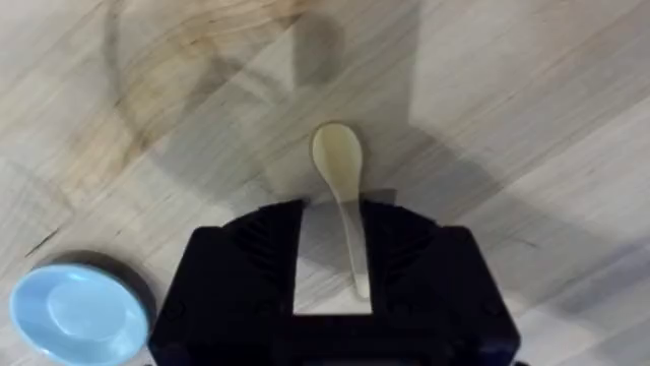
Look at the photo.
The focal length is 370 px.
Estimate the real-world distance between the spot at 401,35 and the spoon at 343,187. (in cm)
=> 8.1
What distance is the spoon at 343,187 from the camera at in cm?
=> 19.9
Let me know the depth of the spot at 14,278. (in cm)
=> 22.1
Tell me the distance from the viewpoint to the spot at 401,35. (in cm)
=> 17.4
